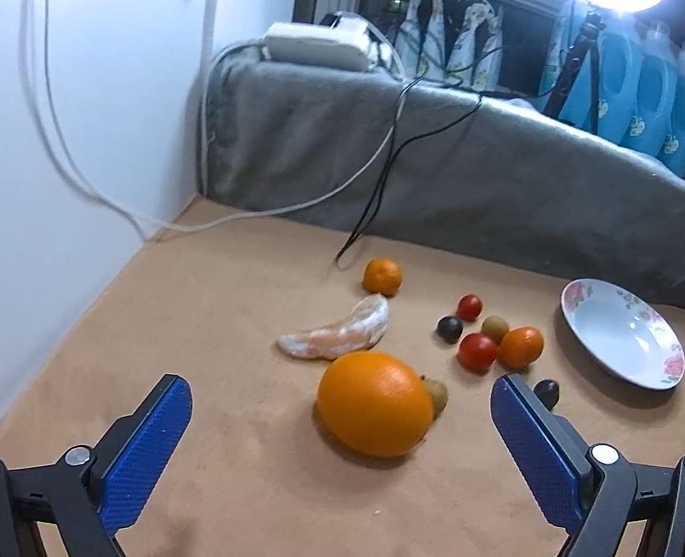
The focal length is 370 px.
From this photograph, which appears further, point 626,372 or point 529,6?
point 529,6

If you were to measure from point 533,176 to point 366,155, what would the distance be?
0.638ft

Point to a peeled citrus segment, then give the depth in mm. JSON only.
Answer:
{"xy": [340, 333], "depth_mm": 278}

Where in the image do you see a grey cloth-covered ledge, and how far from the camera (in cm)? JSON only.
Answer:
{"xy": [469, 173], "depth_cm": 38.4}

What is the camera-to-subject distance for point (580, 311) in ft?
1.158

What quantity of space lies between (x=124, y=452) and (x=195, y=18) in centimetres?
42.1

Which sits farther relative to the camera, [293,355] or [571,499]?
[293,355]

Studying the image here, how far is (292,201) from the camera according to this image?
0.443 meters

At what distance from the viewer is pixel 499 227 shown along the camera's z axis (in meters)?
0.412

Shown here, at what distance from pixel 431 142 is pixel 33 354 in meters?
0.427

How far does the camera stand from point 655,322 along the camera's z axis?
0.328 metres

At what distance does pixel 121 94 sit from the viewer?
0.251 meters

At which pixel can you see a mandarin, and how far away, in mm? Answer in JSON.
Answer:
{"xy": [382, 276], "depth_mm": 346}

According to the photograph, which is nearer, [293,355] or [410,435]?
[410,435]

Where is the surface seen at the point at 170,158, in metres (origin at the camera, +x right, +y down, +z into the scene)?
(-0.192, -0.133, 0.363)

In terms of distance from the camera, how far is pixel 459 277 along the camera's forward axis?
40.0cm

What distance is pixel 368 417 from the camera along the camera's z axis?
194 mm

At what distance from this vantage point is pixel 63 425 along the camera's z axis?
0.589ft

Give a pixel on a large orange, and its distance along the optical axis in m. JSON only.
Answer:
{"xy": [374, 404], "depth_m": 0.195}

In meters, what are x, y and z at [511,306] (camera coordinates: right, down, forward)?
(0.183, 0.030, 0.369)

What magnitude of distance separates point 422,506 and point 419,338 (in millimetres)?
155

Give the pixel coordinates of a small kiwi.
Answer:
(436, 396)
